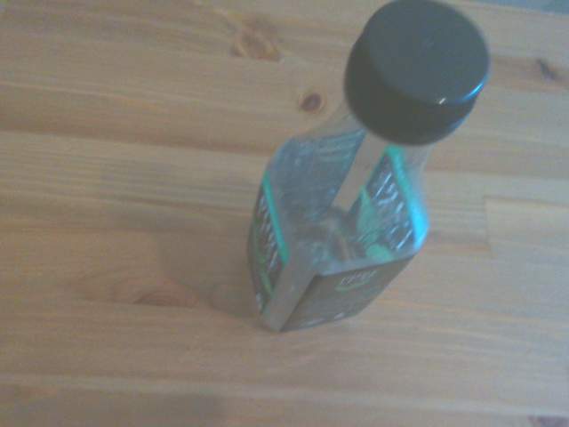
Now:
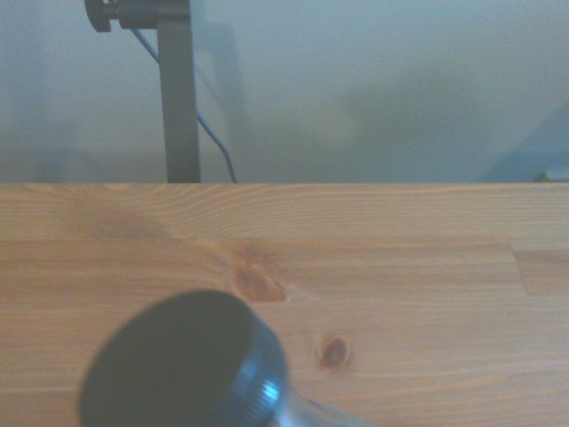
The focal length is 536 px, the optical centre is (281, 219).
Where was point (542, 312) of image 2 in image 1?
[483, 98]
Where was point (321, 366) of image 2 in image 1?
[300, 109]
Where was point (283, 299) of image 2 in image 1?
[277, 60]
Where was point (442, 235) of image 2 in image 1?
hidden
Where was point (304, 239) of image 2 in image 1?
[301, 21]
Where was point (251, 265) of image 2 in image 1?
[255, 33]
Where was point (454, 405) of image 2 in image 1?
hidden
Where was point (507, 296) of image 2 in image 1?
hidden
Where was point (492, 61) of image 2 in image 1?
out of view
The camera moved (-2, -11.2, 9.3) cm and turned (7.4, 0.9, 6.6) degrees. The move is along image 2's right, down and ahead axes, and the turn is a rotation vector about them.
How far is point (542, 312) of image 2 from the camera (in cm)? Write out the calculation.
Match in image 1: (483, 98)
Lens distortion: small
With the camera's turn undone = (483, 98) rotated by (-7.4, -0.9, -6.6) degrees = (458, 148)
Disparity in y = 148 - 312 = -164 px
Pixels from centre = 148 - 219 = -71 px
Depth = (focal length * move down - pixels from centre * move ahead) / disparity = (536 * (-11.2) - (-71) * 9.3) / (-164) = (-6003.2 - (-660.3)) / (-164) = -5342.9 / (-164) = 32.6 cm
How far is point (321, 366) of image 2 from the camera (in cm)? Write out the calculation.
Match in image 1: (300, 109)
Lens distortion: small
With the camera's turn undone = (300, 109) rotated by (-7.4, -0.9, -6.6) degrees = (283, 179)
Disparity in y = 179 - 366 = -187 px
Pixels from centre = 179 - 219 = -40 px
Depth = (focal length * move down - pixels from centre * move ahead) / disparity = (536 * (-11.2) - (-40) * 9.3) / (-187) = (-6003.2 - (-372)) / (-187) = -5631.2 / (-187) = 30.1 cm
